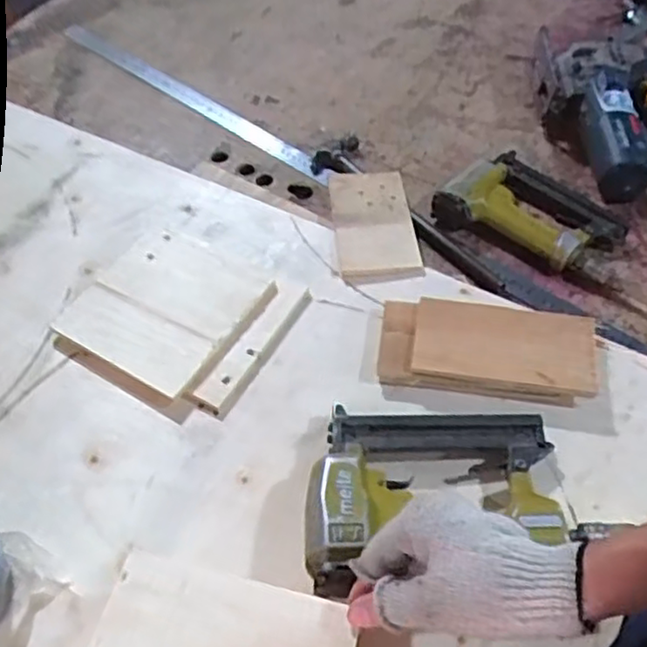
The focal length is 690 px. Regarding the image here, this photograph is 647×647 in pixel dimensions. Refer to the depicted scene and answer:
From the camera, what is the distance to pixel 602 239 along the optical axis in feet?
2.597

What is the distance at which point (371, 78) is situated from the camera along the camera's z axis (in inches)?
40.32

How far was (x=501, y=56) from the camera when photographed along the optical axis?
101.8 centimetres

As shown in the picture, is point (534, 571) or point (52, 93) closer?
point (534, 571)

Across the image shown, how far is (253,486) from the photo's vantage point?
620 mm

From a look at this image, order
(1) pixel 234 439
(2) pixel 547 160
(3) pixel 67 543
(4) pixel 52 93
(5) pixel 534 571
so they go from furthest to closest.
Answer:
(4) pixel 52 93, (2) pixel 547 160, (1) pixel 234 439, (3) pixel 67 543, (5) pixel 534 571

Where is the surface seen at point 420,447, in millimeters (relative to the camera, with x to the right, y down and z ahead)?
(86, 110, 616)

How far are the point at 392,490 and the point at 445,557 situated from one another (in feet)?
0.506

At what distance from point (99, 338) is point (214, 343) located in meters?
0.116

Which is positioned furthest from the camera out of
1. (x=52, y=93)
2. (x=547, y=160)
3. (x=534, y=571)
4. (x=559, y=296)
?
(x=52, y=93)

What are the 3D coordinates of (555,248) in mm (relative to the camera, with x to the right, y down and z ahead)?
(258, -83, 769)

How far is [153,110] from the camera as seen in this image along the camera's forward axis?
99.3 centimetres

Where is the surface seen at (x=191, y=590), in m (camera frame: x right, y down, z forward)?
(-0.091, 0.184, 0.477)

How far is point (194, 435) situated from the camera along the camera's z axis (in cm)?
65.2

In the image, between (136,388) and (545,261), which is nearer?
(136,388)

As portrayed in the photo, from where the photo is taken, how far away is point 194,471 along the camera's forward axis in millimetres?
631

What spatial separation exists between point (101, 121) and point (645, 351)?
77.1 cm

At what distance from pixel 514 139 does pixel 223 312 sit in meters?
0.474

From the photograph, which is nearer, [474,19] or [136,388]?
[136,388]

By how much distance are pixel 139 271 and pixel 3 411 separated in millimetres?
196

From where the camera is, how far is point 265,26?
112.2 centimetres

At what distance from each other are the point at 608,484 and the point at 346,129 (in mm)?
565

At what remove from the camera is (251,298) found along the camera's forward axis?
72.2 centimetres
